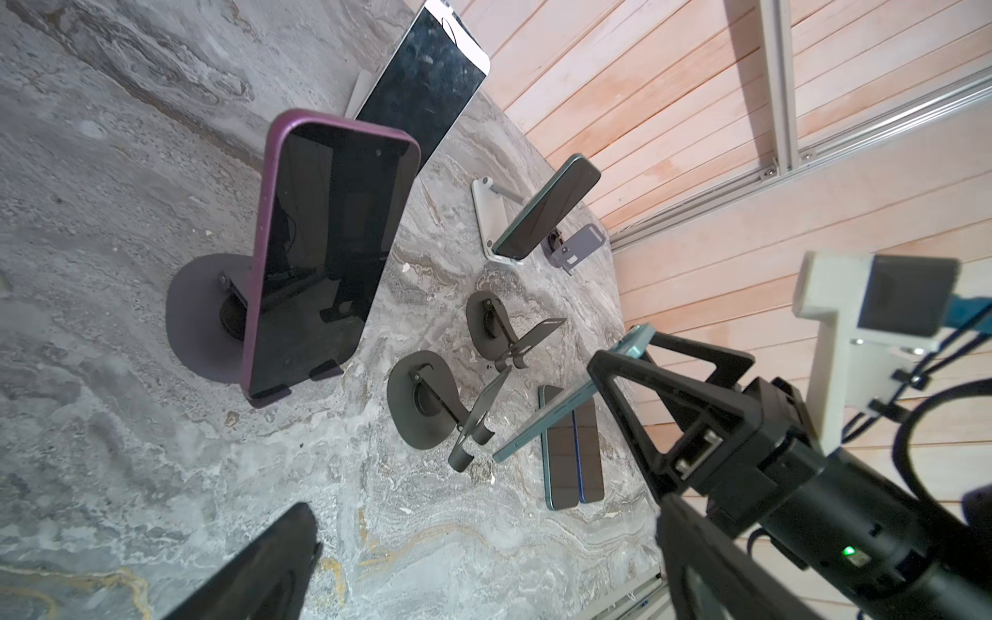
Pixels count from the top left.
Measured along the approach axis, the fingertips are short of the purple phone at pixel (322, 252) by 0.10 m.
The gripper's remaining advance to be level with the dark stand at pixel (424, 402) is 0.20 m.
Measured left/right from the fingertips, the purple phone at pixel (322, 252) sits 0.08 m to the left.
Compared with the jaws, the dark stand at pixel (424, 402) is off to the left.
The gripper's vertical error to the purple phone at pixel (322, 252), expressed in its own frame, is 0.04 m up.
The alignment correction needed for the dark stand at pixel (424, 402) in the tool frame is 0.05 m to the left and 0.12 m down.
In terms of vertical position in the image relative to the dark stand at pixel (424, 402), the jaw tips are further down.
